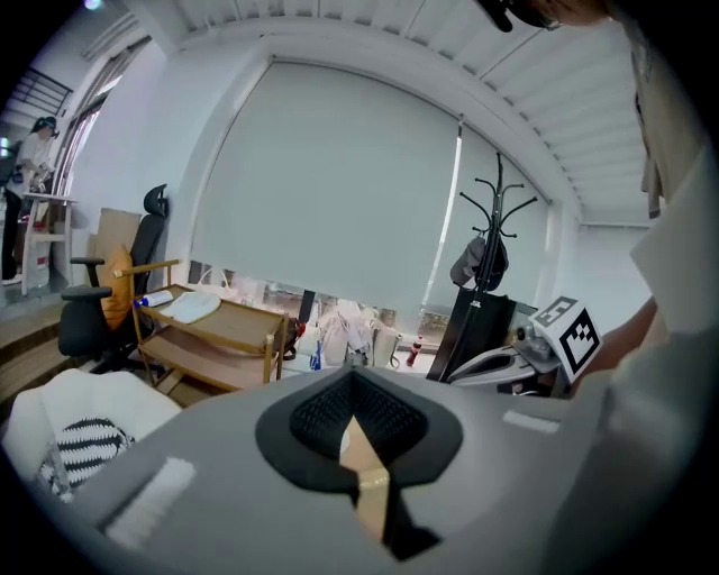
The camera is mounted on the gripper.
Who's farther from the camera here, the spot at (267,222) or the coat rack seen at (493,242)? Reply in plain English.
Comparing the spot at (267,222) with the coat rack seen at (493,242), the object at greater depth is the spot at (267,222).

Estimate the real-world distance between the coat rack seen at (493,242) and the spot at (475,254). I need it in centimeters. Reply in plain English.
The coat rack seen at (493,242) and the spot at (475,254) are 10.8 centimetres apart.

What's the camera's distance to the spot at (210,264)? I need it in centimeters. Reply in plain English.
Along the camera's viewing axis, the spot at (210,264) is 94.1 centimetres out.

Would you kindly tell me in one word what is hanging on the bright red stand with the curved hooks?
Black

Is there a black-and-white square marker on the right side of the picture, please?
Yes, there is a black-and-white square marker on the right.

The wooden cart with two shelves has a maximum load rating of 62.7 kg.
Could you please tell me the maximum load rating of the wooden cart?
The wooden cart's maximum load rating is 62.7 kg.

Answer this for the image: the spot at (274,362) closer to the camera than the spot at (303,357)?
yep

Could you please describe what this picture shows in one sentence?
A wide fisheye view from a gripper shows a bright room with pale window blinds, a wooden cart, seating and assorted items, with a person close by on the right.

